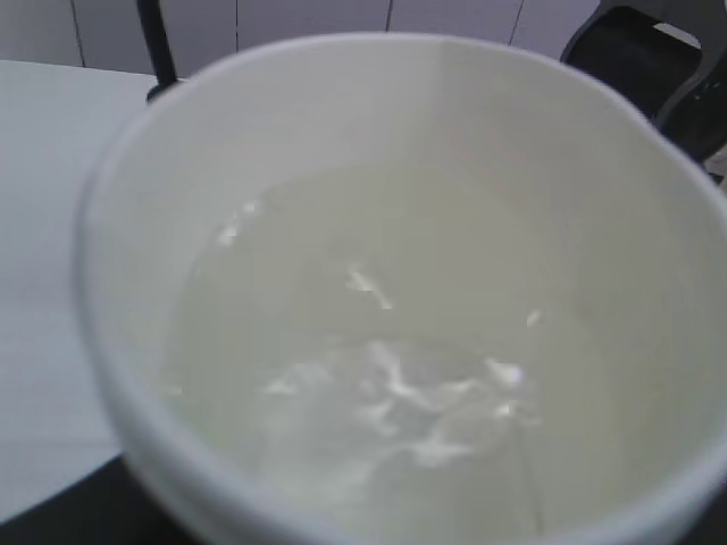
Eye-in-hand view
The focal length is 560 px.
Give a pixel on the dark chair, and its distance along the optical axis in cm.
[648, 58], 27.4 centimeters

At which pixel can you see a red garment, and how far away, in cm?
There isn't a red garment in this view.

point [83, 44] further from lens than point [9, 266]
Yes.

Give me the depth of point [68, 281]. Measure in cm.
37.0 centimeters or so.

